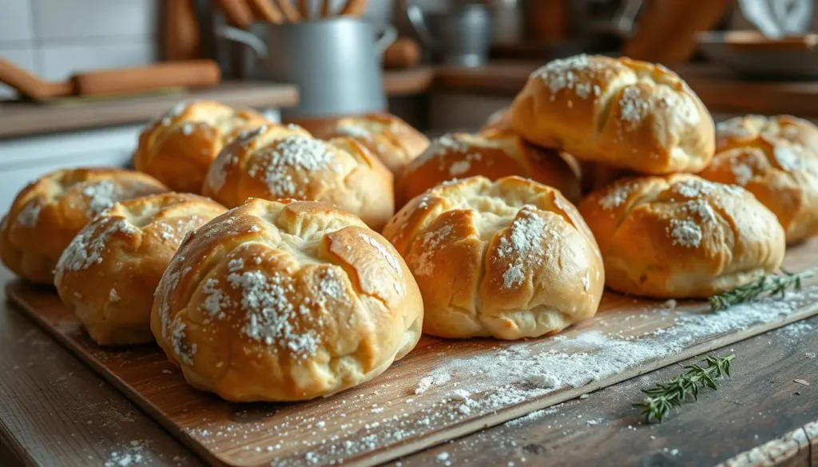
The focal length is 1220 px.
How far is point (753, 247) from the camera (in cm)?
58.0
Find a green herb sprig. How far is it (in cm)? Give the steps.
Position in the image: (683, 388)
Edges: (642, 412), (735, 356)
Apparent span = √((735 - 642)² + (412 - 356)²) = 109 px
Physical span ≈ 4.5 cm
Distance = focal length · physical span / apparent span = 1220 · 4.5 / 109 = 50.4 cm
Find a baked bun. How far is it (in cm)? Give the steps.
Position in the image: (285, 302)
Edges: (153, 310), (420, 298)
Apparent span = √((420 - 153)² + (310 - 298)²) = 267 px
Physical span ≈ 11.0 cm
Distance = focal length · physical span / apparent span = 1220 · 11.0 / 267 = 50.3 cm
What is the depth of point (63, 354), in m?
0.56
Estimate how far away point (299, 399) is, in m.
0.50
